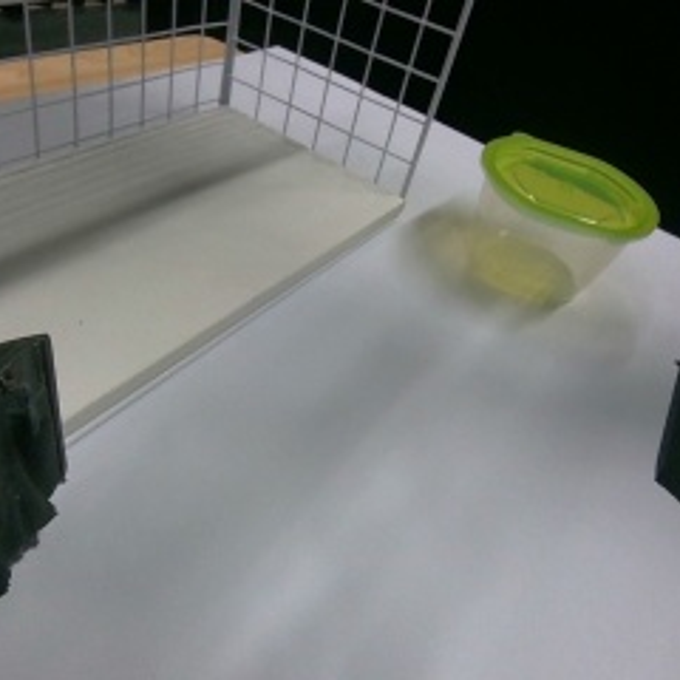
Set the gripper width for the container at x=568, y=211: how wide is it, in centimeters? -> 7.9 cm
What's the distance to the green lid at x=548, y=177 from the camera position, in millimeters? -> 362 mm
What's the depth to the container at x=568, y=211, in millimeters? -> 324 mm
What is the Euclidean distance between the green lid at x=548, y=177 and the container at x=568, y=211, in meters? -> 0.048 m
